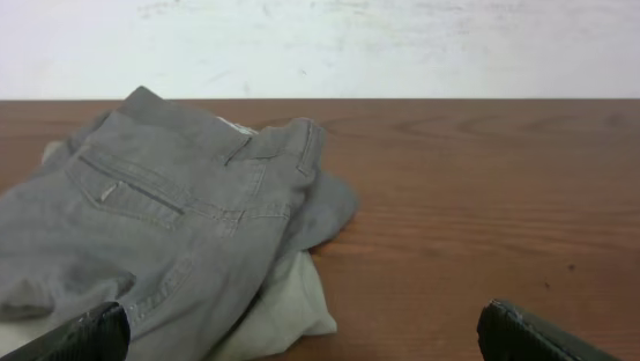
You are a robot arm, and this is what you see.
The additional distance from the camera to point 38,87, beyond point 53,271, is 374 mm.
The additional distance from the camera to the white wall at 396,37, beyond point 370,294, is 273 mm.
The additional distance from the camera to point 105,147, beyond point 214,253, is 96 mm.
